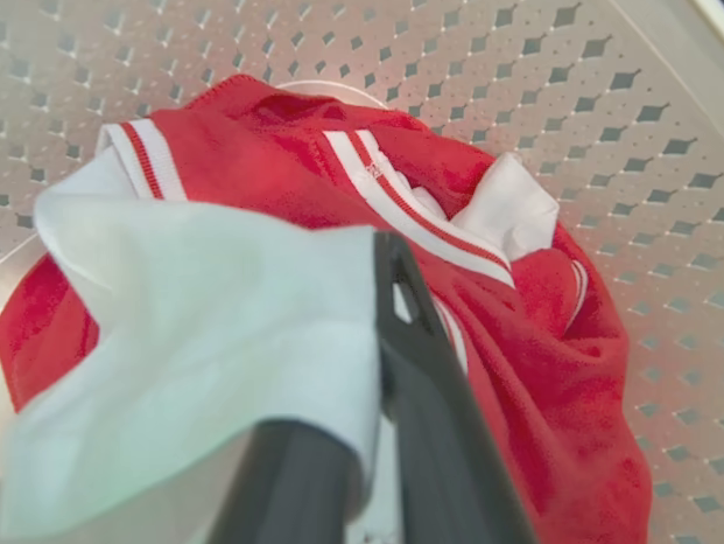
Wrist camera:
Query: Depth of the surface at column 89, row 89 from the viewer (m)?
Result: 0.138 m.
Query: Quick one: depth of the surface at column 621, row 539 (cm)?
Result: 17.8 cm.
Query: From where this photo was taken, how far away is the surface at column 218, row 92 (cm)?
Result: 17.9 cm.
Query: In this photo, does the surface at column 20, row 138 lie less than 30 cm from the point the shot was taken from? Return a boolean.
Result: True
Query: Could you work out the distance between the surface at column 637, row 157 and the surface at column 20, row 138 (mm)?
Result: 174 mm.
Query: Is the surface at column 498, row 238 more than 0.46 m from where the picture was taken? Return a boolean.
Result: False
